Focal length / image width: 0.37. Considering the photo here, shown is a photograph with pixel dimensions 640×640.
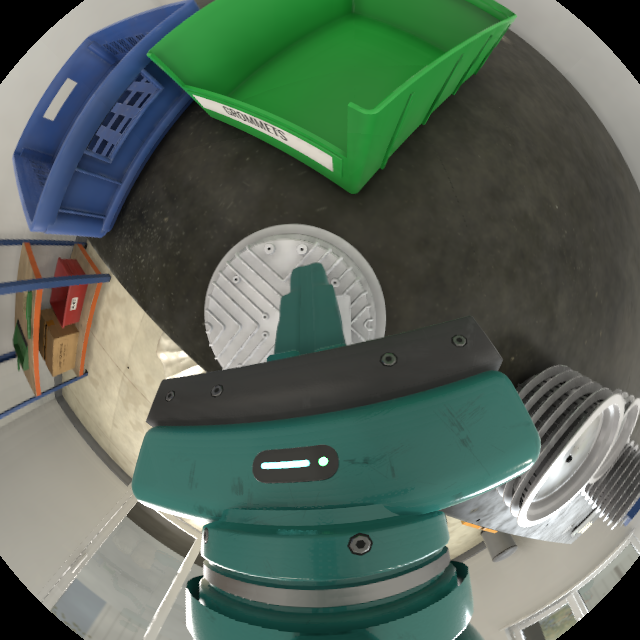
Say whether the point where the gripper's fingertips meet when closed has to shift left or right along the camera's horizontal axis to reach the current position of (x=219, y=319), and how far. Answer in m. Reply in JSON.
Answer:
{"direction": "left", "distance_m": 0.078}

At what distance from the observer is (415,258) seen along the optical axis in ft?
0.631

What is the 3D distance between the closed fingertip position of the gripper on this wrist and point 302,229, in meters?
0.067

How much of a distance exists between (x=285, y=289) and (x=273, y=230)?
5.8cm

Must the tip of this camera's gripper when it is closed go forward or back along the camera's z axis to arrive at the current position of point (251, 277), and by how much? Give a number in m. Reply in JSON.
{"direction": "forward", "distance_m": 0.031}

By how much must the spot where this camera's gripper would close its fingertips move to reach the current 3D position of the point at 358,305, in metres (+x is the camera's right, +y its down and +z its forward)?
(0.035, 0.016, 0.029)

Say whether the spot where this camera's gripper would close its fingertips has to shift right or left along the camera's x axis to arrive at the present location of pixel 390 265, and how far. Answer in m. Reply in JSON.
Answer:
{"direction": "right", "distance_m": 0.066}

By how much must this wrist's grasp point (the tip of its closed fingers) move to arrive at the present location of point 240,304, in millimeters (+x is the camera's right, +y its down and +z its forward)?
(-58, 14, 36)

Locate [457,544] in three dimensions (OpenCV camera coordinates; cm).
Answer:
(127.4, 208.0, 124.4)

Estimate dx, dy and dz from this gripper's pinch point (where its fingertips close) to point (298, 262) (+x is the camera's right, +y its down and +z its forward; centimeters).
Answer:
(-1.0, -1.7, 2.7)

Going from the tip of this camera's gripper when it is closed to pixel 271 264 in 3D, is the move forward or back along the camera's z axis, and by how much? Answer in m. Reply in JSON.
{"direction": "forward", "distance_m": 0.028}

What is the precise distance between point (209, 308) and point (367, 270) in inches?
5.43

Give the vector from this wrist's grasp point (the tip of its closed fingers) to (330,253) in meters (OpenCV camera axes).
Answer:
(0.014, -0.023, 0.024)

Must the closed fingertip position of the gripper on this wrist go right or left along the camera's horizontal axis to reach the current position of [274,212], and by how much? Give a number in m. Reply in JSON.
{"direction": "left", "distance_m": 0.034}

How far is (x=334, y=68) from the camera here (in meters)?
0.155

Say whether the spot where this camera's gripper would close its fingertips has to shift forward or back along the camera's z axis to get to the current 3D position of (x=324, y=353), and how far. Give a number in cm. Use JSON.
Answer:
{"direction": "back", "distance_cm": 8.3}

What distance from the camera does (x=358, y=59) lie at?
15.0cm

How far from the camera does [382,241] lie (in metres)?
0.192

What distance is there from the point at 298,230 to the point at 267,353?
0.106 m

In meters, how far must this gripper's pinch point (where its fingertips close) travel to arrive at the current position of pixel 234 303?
0.072
